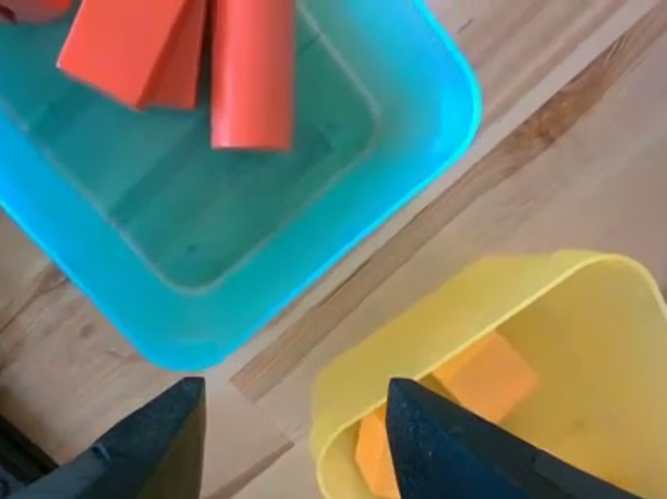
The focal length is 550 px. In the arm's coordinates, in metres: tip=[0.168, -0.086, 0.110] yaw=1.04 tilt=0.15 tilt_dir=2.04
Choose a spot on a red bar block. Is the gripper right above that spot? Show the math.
Red bar block: pixel (241, 128)
Where the gripper would land: (272, 331)
Gap right in the image ≈ -0.006 m
Gap up in the image ≈ 0.062 m
Image right, in the arm's axes = (cos(yaw), sin(yaw)) = (cos(1.04), sin(1.04)) = (0.506, 0.862)
Image up, in the arm's axes = (-sin(yaw), cos(yaw)) = (-0.862, 0.506)
Move = gap right × image right + gap up × image up = -0.006 × (0.506, 0.862) + 0.062 × (-0.862, 0.506) = (-0.056, 0.026) m
New position = tip + move = (0.168, -0.086) + (-0.056, 0.026) = (0.112, -0.060) m
Length of the move = √((-0.056)² + 0.026²) = 0.062 m
Lined up (within 0.02 m)? 0.062 ≥ 0.02, so no
